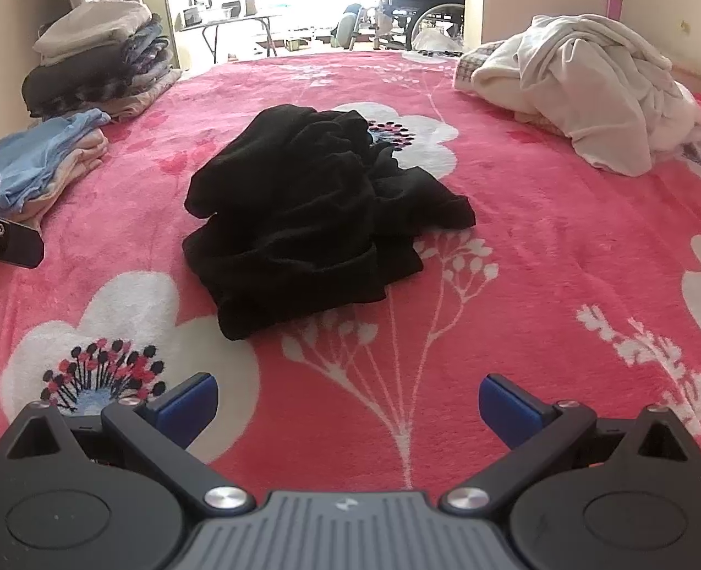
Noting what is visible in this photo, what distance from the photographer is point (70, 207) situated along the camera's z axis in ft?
1.237

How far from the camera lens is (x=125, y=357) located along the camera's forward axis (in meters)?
0.232

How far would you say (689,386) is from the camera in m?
0.196

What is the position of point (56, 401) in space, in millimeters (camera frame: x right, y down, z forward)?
(-188, 74, 207)

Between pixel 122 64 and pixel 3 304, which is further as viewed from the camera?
pixel 122 64

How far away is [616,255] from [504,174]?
0.138 m

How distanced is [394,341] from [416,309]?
2.9cm

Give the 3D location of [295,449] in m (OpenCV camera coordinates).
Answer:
(-0.027, 0.081, 0.192)

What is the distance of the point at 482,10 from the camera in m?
1.381

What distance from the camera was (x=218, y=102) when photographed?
0.582m

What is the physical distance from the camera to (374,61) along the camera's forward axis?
2.302 ft

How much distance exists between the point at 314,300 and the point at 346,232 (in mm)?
42

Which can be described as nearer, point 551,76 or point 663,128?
point 663,128

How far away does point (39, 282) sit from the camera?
28.9 centimetres

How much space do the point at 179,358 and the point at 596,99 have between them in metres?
0.512

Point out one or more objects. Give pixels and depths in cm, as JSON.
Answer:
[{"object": "pink floral blanket", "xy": [532, 230], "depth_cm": 30.8}, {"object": "crumpled black garment", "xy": [307, 219], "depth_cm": 22.7}]

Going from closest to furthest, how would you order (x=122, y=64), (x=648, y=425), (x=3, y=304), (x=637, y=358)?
(x=648, y=425) < (x=637, y=358) < (x=3, y=304) < (x=122, y=64)

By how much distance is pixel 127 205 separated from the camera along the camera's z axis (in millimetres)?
368
